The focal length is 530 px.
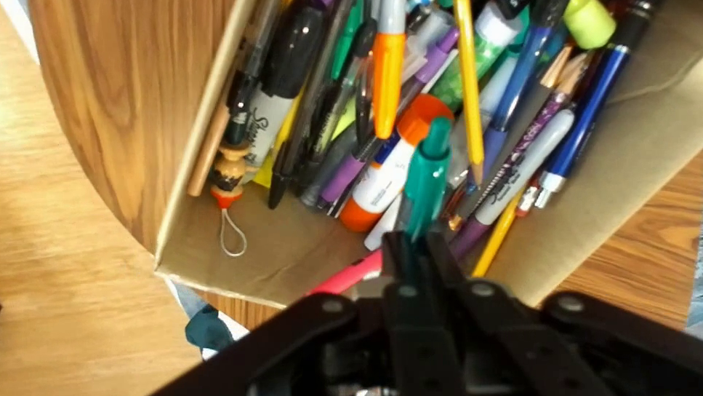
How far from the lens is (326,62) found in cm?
24.5

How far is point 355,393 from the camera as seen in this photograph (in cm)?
12.4

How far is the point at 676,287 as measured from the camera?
458 mm

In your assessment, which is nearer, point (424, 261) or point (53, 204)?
point (424, 261)

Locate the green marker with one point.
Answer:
[430, 180]

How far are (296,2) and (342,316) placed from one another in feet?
0.510

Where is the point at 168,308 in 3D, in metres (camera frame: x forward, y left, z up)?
(1.859, 0.656, -0.394)

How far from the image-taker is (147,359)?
2.039m

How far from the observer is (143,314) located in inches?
73.60

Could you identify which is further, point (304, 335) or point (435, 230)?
point (435, 230)

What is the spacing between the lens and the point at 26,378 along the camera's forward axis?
2.056 m

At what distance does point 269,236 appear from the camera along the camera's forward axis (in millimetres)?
307

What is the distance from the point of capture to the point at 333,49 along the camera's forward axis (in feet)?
0.791

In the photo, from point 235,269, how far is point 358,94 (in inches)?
4.41

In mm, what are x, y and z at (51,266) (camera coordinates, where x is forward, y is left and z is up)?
(1681, 979, -222)

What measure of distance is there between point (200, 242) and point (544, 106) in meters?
0.189

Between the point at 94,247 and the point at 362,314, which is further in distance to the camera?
the point at 94,247

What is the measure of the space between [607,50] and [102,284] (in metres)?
1.807
